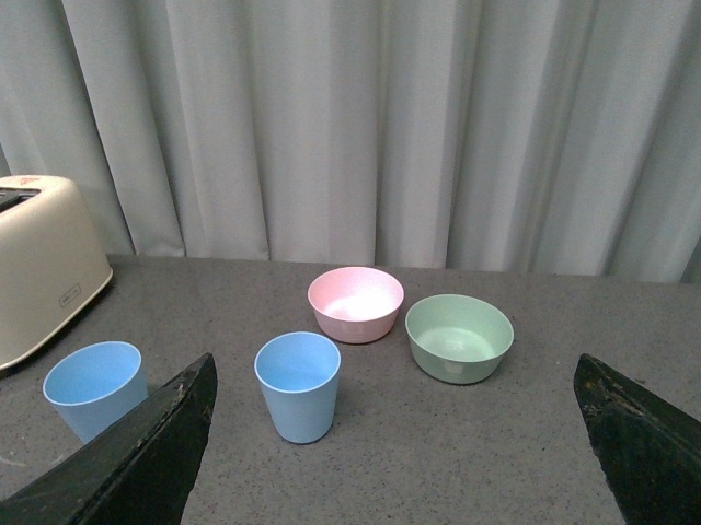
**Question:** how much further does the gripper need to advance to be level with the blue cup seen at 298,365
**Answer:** 25.6 cm.

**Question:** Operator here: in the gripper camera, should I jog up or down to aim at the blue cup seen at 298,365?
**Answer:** Down.

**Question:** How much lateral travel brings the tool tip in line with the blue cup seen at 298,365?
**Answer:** Left: 6.2 cm.

